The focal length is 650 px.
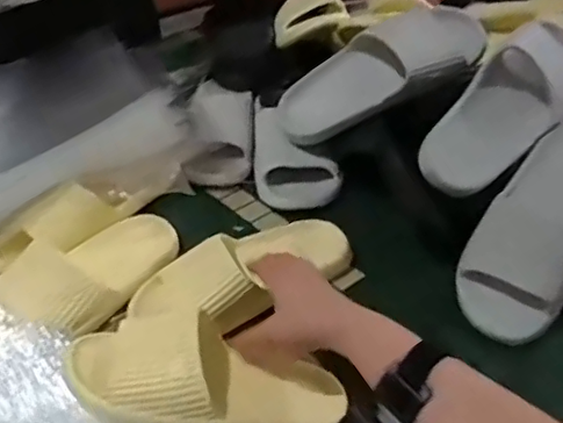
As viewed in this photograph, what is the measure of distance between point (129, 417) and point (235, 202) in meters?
0.38

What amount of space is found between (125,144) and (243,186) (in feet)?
0.55

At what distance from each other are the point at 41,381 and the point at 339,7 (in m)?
0.70

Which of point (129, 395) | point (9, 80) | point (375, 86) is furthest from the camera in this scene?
point (9, 80)

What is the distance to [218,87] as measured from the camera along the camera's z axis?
1.07m

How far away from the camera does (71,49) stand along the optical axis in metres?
1.18

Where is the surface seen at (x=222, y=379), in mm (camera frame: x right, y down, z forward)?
(-54, 152, 586)

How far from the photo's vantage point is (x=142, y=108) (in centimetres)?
83.7

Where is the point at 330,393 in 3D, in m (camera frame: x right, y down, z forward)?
(0.045, 0.169, 0.608)

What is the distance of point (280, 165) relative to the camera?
2.820 ft

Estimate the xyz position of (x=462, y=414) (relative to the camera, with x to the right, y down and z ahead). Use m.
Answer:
(0.127, 0.142, 0.462)

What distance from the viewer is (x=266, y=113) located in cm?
90.6

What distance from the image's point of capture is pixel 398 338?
0.52m

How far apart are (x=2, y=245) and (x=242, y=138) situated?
34.6 cm

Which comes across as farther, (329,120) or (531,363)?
(329,120)

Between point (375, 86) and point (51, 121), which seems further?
point (51, 121)

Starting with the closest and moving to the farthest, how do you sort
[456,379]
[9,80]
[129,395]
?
1. [456,379]
2. [129,395]
3. [9,80]

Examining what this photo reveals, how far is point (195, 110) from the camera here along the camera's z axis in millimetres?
938

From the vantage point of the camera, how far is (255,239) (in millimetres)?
768

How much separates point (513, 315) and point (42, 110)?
0.78 metres

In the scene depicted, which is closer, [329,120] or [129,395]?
[129,395]

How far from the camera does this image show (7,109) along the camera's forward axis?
1032mm

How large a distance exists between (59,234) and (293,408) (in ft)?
1.13
